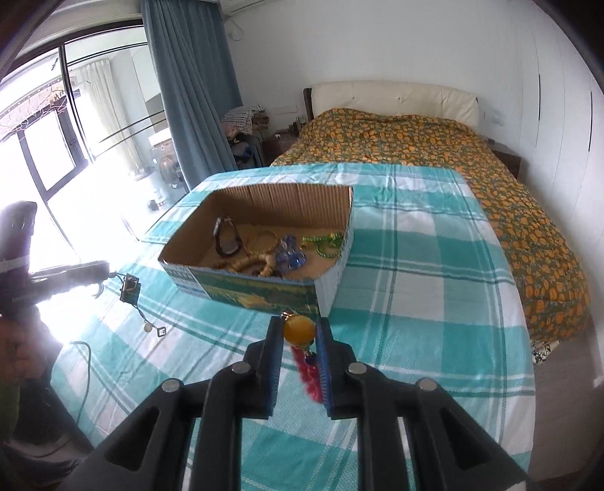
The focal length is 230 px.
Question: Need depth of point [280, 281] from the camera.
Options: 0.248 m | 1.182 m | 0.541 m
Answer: 0.248 m

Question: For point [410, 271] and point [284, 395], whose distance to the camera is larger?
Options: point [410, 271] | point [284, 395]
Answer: point [410, 271]

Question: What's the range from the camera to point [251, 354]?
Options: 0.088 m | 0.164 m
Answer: 0.088 m

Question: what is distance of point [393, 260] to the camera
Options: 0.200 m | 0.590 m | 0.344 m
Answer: 0.344 m

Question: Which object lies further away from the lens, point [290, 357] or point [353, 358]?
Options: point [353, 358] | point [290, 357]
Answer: point [290, 357]

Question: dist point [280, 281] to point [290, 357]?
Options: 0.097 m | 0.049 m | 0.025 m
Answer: 0.097 m

